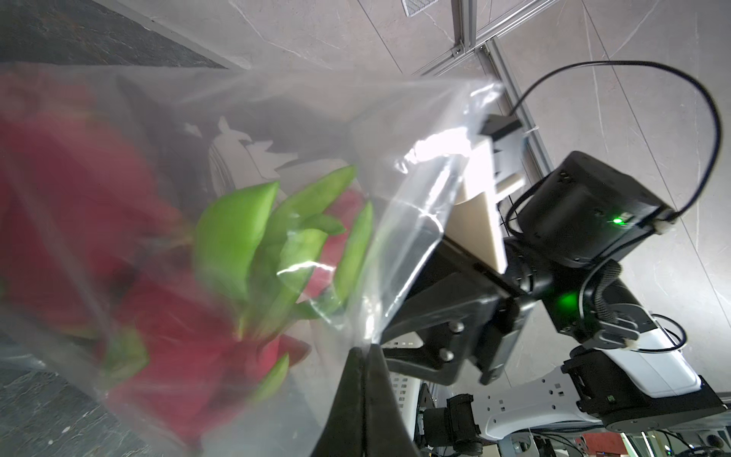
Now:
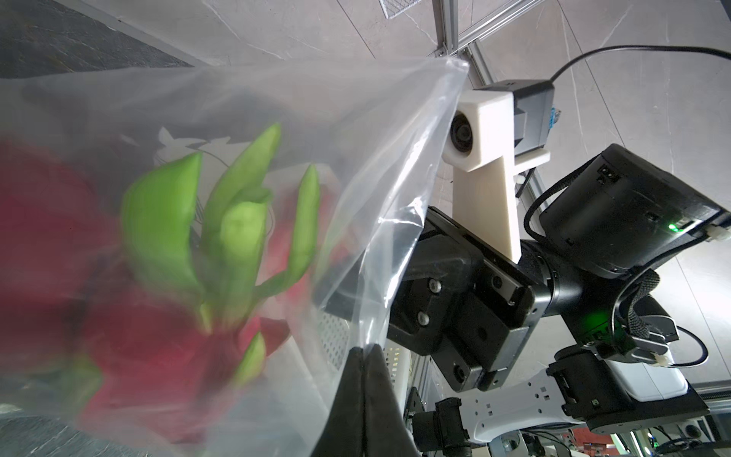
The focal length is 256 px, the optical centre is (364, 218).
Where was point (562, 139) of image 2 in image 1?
[581, 139]
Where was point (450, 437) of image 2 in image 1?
[461, 432]
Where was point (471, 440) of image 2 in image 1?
[482, 435]
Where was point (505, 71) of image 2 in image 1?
[522, 68]
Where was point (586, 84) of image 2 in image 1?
[608, 82]
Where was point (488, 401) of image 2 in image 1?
[501, 398]
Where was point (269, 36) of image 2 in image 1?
[290, 35]
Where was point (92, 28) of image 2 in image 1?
[130, 28]
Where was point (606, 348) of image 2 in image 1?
moved
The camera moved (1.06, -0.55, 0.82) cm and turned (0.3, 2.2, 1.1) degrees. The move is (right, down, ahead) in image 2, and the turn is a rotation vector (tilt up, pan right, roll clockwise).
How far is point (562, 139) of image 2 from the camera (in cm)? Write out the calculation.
In image 1: (581, 139)
Lens distortion: small
Without the rotation = (581, 139) rotated by (-0.3, -2.2, -1.1) degrees = (563, 139)
Shift in x = 563 − 562 = 1 px, too small to triangulate
Estimated depth ≈ 69.3 cm
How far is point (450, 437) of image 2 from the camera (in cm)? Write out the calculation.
In image 1: (461, 432)
Lens distortion: small, but non-square pixels can throw off triangulation
Estimated depth ≈ 48.3 cm
